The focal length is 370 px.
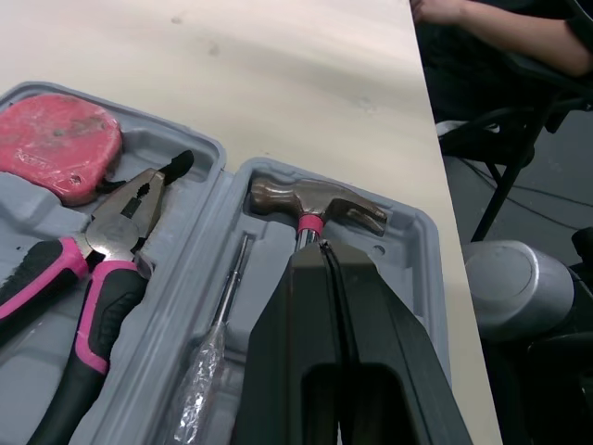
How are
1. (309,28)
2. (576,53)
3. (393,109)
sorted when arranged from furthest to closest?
(576,53) → (309,28) → (393,109)

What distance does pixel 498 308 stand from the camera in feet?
1.016

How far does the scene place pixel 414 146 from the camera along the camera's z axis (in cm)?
27.4

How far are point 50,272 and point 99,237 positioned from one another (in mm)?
23

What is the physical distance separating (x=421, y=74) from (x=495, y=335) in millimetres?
243

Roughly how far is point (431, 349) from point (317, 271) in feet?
0.084

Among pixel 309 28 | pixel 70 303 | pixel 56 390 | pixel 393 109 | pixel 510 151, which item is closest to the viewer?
pixel 56 390

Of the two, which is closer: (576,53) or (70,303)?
(70,303)

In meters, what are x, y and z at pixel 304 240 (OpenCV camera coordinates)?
(0.005, 0.008, 0.182)

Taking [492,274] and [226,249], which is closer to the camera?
[226,249]

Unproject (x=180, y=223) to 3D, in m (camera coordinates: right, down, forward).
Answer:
(-0.053, 0.000, 0.174)

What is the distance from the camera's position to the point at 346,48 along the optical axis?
0.342 m

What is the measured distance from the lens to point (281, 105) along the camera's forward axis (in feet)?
0.882

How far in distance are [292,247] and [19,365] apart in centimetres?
11.5

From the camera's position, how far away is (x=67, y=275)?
148 millimetres

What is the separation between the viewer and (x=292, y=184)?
207mm

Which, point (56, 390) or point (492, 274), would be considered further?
point (492, 274)

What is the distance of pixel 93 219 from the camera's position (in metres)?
0.167

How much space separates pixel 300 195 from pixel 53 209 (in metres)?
0.117

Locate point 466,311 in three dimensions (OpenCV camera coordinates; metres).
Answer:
(0.091, 0.045, 0.193)

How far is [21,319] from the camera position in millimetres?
138

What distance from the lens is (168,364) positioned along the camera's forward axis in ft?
0.439

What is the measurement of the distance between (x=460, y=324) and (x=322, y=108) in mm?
177
